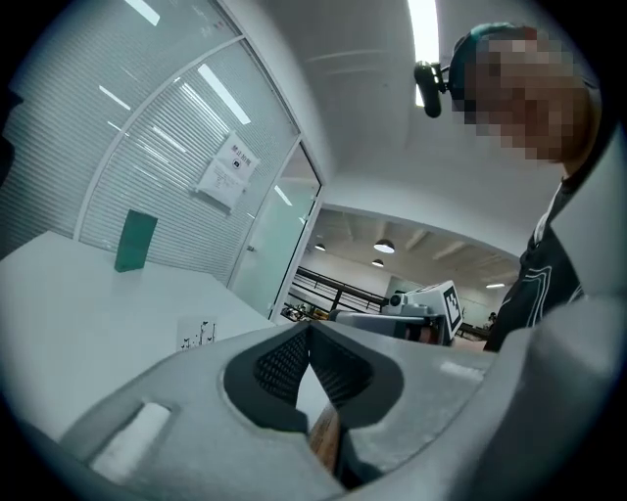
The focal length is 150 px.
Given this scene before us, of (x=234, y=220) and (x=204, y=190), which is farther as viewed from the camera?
(x=234, y=220)

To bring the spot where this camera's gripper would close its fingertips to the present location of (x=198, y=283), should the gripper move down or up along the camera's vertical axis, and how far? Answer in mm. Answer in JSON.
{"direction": "down", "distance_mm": 143}

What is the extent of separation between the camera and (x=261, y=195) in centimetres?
128.3

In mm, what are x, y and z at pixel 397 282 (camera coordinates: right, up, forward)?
(3226, -1260, 5064)

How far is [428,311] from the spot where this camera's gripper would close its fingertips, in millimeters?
148

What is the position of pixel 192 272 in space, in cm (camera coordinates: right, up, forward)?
(-78.3, -15.5, 81.2)

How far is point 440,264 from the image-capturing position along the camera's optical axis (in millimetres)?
4523

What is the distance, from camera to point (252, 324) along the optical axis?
23.16 inches

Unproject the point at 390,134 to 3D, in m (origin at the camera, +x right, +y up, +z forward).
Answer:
(1.338, 1.957, 1.969)

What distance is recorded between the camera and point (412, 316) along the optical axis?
0.157 meters

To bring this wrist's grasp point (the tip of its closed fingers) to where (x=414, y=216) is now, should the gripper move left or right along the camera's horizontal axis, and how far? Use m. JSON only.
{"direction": "right", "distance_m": 1.488}

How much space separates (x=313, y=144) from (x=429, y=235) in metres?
4.217

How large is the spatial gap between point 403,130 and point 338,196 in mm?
1589

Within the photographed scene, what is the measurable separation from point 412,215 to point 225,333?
241.8 centimetres

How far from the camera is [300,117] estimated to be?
1352mm

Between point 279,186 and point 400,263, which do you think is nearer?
point 279,186

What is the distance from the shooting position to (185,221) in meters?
0.774

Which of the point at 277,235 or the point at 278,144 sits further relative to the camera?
the point at 277,235

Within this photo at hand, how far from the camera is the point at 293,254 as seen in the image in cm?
226.0

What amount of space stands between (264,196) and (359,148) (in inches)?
90.97

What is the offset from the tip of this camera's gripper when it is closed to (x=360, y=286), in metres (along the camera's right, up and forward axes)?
(1.815, -1.357, 5.241)

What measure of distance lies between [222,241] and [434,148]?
3.426 m

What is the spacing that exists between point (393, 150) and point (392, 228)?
8.656 feet

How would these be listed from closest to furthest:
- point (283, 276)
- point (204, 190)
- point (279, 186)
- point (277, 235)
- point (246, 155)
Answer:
point (204, 190) < point (246, 155) < point (279, 186) < point (277, 235) < point (283, 276)

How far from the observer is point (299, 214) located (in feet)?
7.048

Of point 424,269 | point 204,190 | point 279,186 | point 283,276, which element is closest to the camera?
point 204,190

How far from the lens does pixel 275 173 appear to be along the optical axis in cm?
135.4
